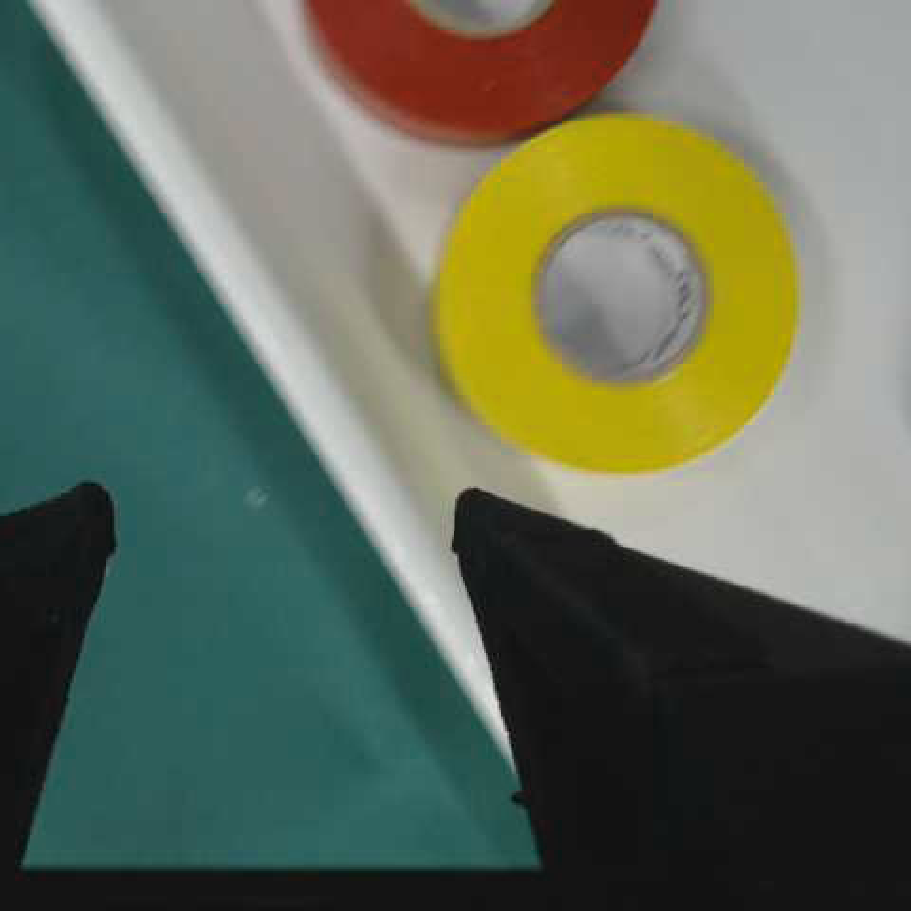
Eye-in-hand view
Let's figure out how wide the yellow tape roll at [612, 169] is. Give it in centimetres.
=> 7.3 cm
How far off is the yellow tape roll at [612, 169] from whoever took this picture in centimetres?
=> 24.7 cm
